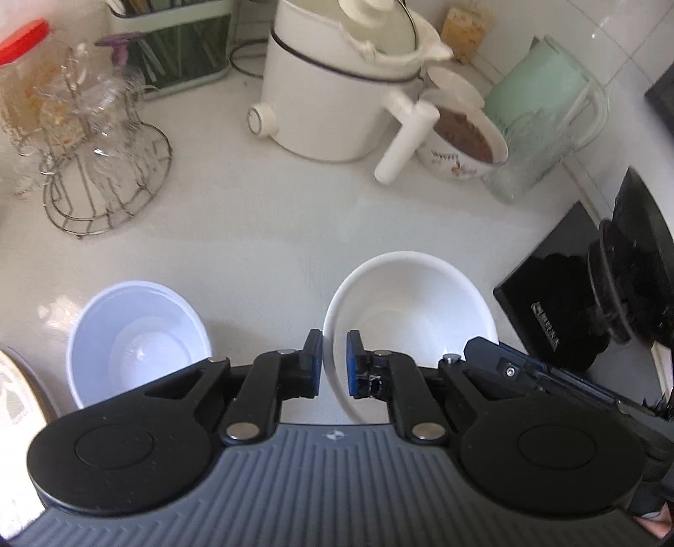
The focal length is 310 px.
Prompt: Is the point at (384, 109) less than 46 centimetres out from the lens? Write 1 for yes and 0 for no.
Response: 1

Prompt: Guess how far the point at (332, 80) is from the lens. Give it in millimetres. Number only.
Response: 256

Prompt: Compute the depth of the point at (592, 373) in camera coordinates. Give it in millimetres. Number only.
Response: 359

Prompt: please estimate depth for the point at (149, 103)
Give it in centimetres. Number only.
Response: 33.6

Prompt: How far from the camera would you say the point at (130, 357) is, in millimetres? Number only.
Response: 221

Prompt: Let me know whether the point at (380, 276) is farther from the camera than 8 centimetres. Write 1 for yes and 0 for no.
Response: 1

